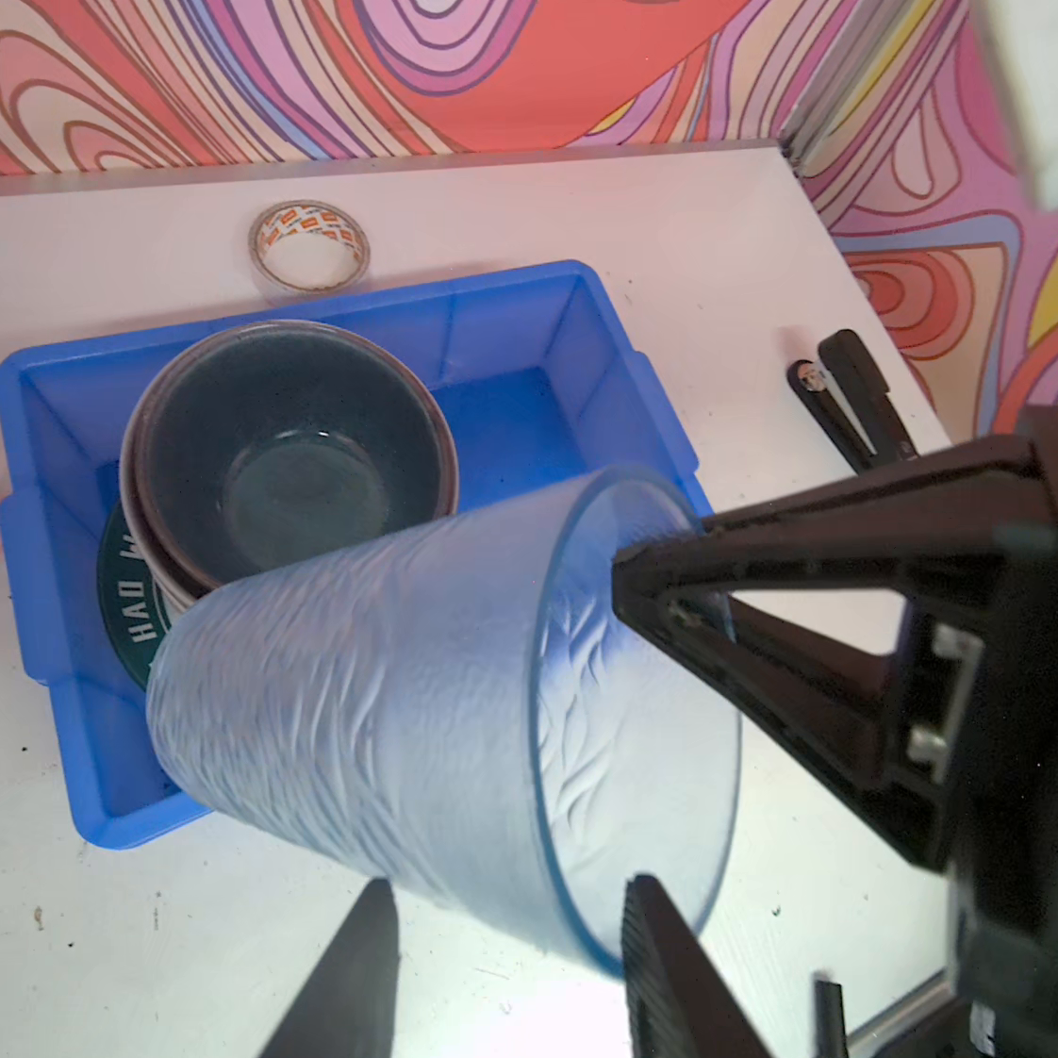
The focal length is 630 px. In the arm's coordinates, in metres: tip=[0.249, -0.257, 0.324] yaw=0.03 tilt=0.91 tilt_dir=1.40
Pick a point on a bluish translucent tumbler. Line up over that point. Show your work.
Bluish translucent tumbler: at (384, 705)
Where the gripper would land: (505, 921)
Gap right in the picture ≈ -0.019 m
Gap up in the picture ≈ 0.030 m
Picture right, in the arm's axes = (cos(yaw), sin(yaw)) = (cos(0.03), sin(0.03)) = (1.000, 0.030)
Picture up, in the arm's axes = (-sin(yaw), cos(yaw)) = (-0.030, 1.000)
Move = gap right × picture right + gap up × picture up = -0.019 × (1.000, 0.030) + 0.030 × (-0.030, 1.000) = (-0.020, 0.029) m
New position = tip + move = (0.249, -0.257) + (-0.020, 0.029) = (0.229, -0.228) m
Length of the move = √((-0.020)² + 0.029²) = 0.035 m
Lined up before the move (within 0.02 m)? 0.035 ≥ 0.02, so no
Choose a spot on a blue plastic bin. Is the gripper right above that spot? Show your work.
Blue plastic bin: at (541, 323)
Where the gripper would land: (505, 921)
Gap right in the picture ≈ 0.095 m
Gap up in the picture ≈ 0.350 m
Picture right, in the arm's axes = (cos(yaw), sin(yaw)) = (cos(0.03), sin(0.03)) = (1.000, 0.030)
Picture up, in the arm's axes = (-sin(yaw), cos(yaw)) = (-0.030, 1.000)
Move = gap right × picture right + gap up × picture up = 0.095 × (1.000, 0.030) + 0.350 × (-0.030, 1.000) = (0.085, 0.353) m
New position = tip + move = (0.249, -0.257) + (0.085, 0.353) = (0.334, 0.096) m
Length of the move = √(0.085² + 0.353²) = 0.363 m
Lined up (within 0.02 m)? 0.363 ≥ 0.02, so no
